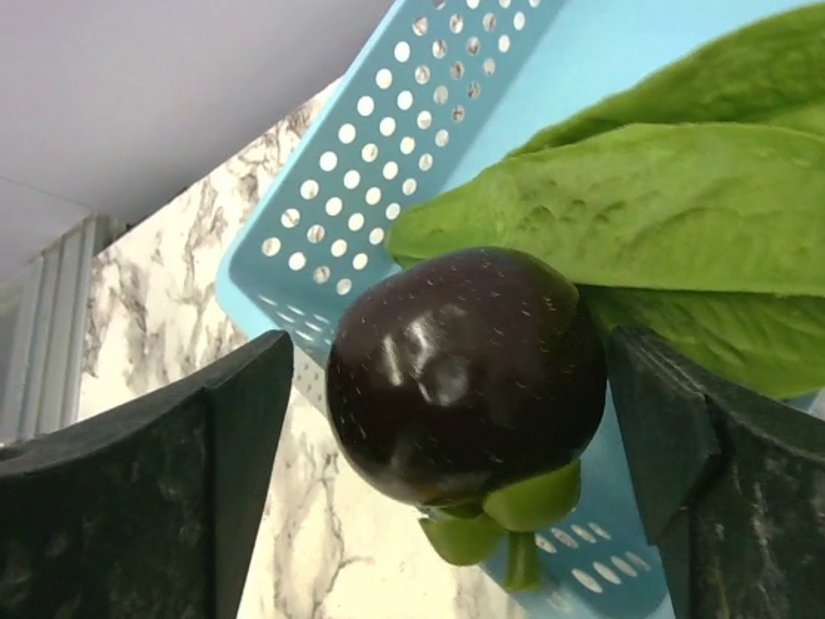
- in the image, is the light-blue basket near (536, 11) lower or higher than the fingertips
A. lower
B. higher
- B. higher
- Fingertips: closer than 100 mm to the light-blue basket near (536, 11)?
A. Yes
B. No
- B. No
